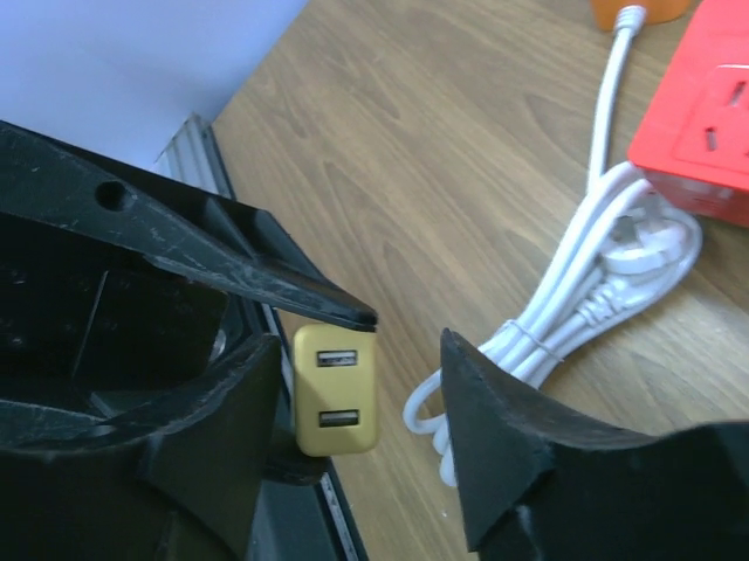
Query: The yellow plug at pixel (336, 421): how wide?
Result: 25 mm
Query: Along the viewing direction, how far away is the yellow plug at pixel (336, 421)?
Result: 139 mm
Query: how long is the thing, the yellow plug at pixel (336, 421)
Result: 39 mm
